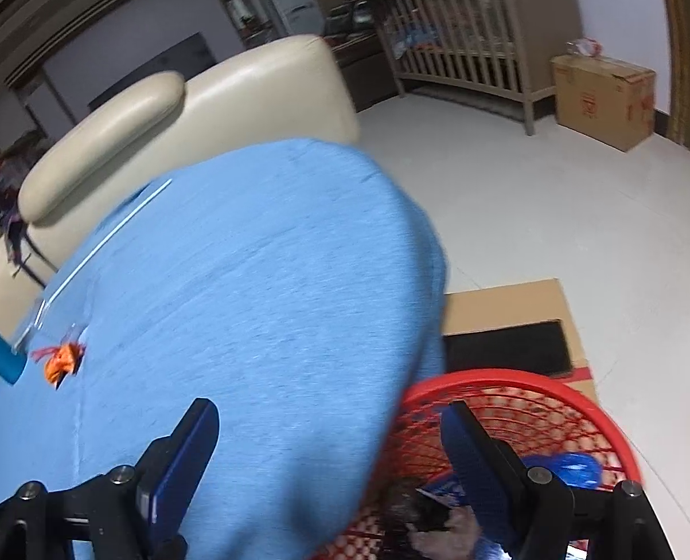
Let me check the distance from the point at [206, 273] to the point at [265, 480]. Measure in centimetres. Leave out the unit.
24.9
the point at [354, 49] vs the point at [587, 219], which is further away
point at [354, 49]
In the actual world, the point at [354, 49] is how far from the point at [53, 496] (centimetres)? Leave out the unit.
280.1
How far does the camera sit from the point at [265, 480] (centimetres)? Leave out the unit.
18.8
